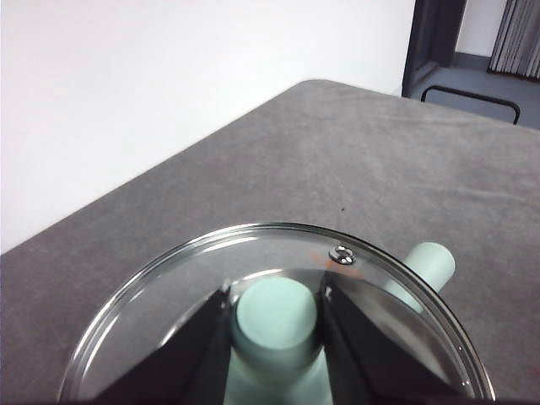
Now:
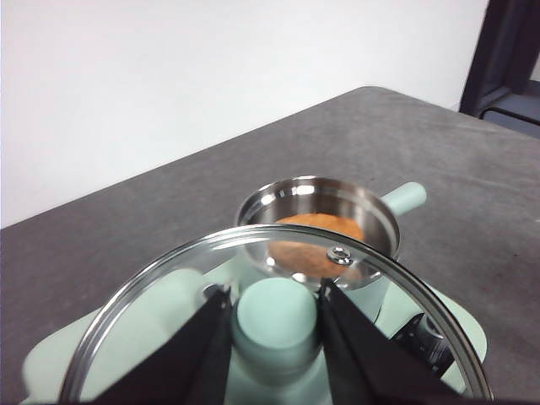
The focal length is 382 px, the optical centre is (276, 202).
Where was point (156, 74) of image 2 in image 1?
[1, 103]
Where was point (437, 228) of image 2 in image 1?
hidden
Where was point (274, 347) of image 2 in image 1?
moved
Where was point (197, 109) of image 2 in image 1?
[82, 142]
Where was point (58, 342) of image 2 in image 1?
out of view
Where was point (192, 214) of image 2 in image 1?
[89, 315]
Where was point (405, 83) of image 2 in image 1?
[348, 72]
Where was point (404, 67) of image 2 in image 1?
[345, 53]
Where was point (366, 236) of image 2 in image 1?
hidden
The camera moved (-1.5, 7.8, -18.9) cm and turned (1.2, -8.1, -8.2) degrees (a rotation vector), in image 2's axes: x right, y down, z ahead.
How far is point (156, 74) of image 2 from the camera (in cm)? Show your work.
Same point in image 1: (1, 103)
Lens distortion: small
With the camera's turn undone = (1, 103) rotated by (-1.2, 8.1, 8.2) degrees = (91, 88)
Disparity in x = 91 - 156 = -65 px
Pixels from centre = 91 - 276 = -185 px
Depth = (focal length * move right - pixels from centre * move ahead) / disparity = (382 * (-1.5) - (-185) * (-18.9)) / (-65) = (-573 - 3496.5) / (-65) = -4069.5 / (-65) = 62.6 cm
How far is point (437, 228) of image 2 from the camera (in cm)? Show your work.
Same point in image 1: hidden, so can't triangulate
Depth by eye ~ 57.4 cm
